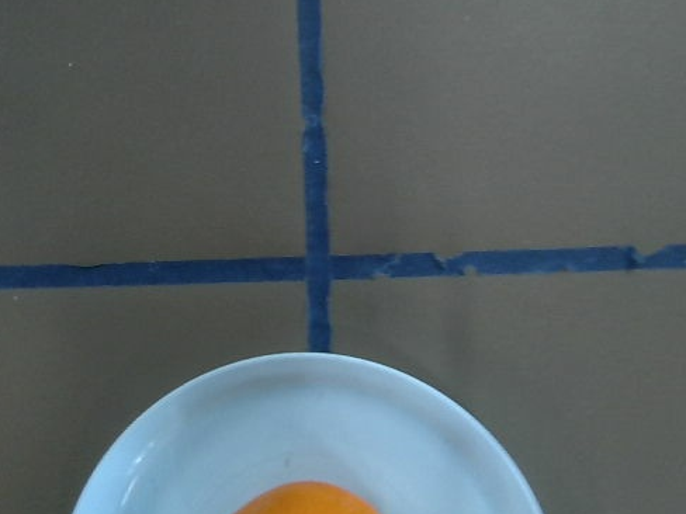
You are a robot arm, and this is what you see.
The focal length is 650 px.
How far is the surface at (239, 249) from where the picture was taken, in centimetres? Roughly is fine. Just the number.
27

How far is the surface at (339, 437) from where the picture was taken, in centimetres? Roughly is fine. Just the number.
26

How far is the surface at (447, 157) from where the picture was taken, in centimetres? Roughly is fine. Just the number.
27

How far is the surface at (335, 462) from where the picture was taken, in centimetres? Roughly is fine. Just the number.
26

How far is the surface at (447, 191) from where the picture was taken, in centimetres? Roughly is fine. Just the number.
27

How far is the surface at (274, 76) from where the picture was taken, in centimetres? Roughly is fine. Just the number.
27

